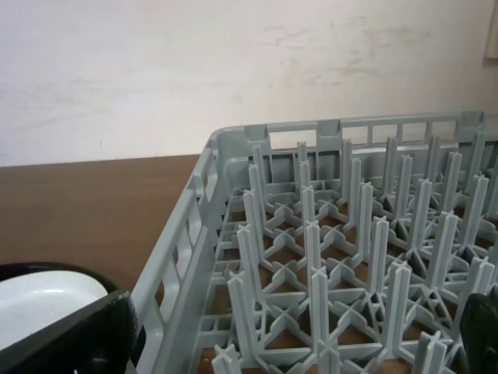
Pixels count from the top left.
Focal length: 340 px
How far is it, along the gripper's heading, from the fingertips to the plate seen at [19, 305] (metres)? Answer: Something like 0.168 m.
Can you see if the plate is left of the fingertips? (yes/no) Answer: Yes.
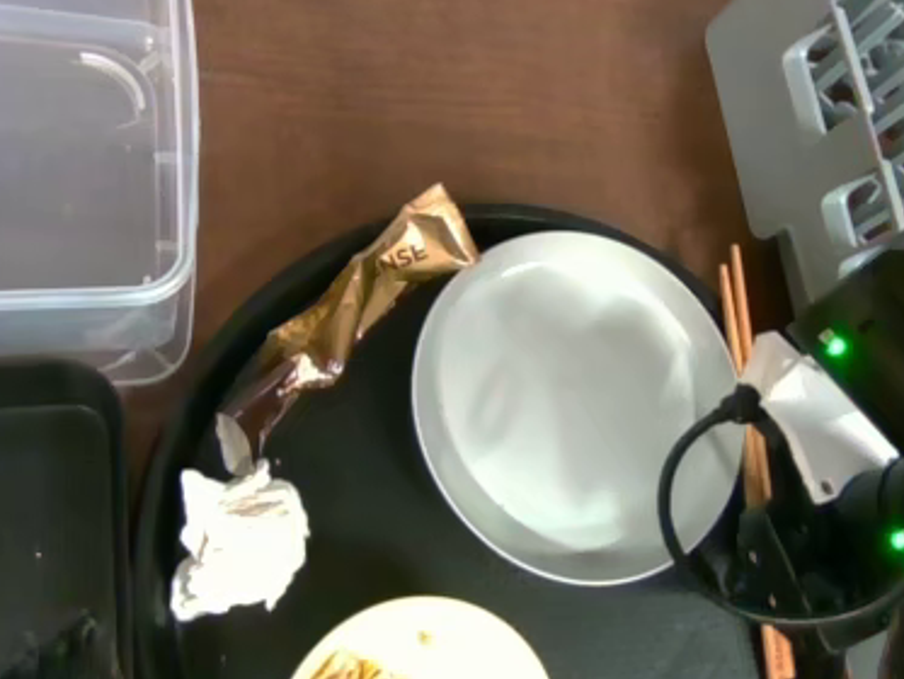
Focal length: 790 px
How far is it, along the gripper's heading, from the fingertips to the white tissue (metres)? Answer: Something like 0.194 m.
Can you see if the white tissue is left of the fingertips? (yes/no) Answer: Yes.
